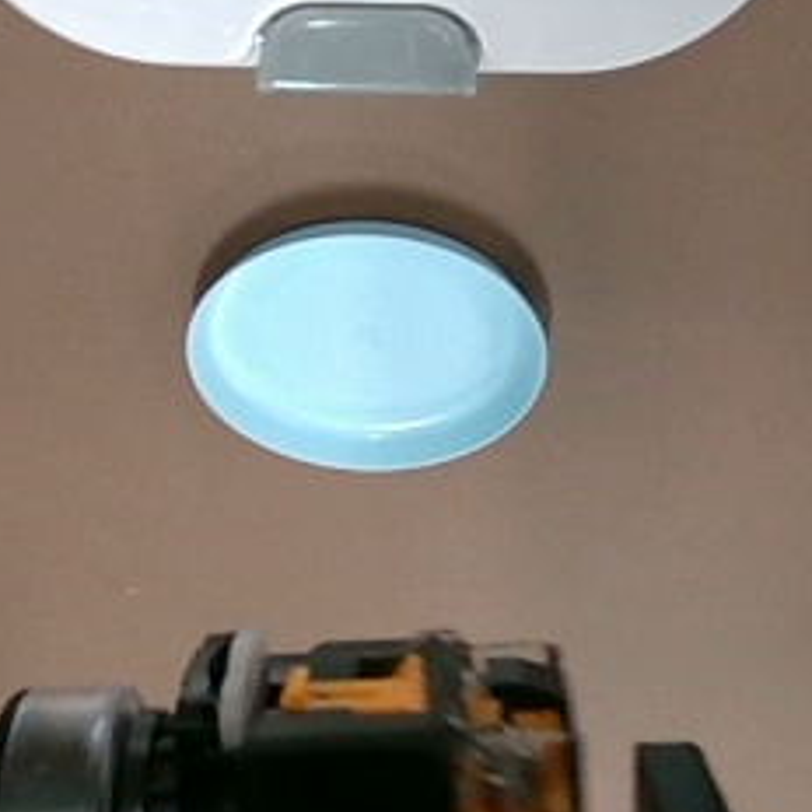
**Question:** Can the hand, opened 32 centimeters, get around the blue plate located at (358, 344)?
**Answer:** yes

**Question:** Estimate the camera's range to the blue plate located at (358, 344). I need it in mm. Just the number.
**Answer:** 706

